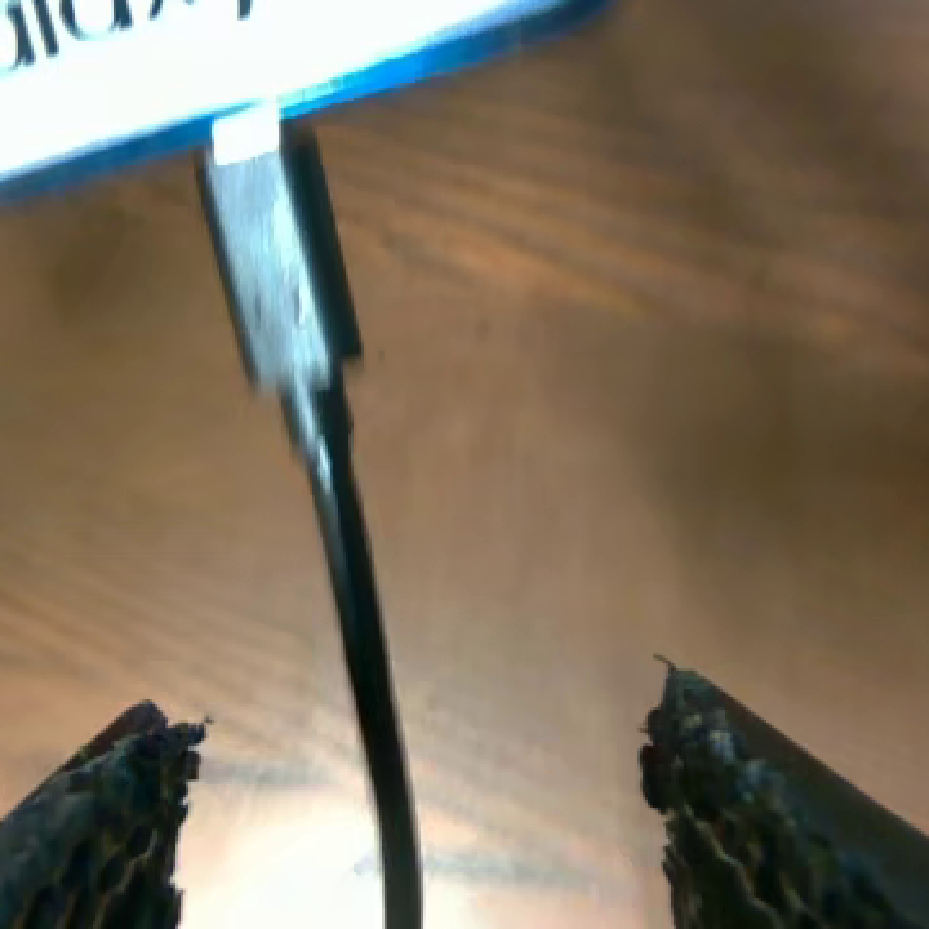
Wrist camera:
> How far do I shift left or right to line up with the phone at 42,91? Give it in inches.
1.2 in left
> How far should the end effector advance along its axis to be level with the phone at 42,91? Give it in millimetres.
roughly 10 mm
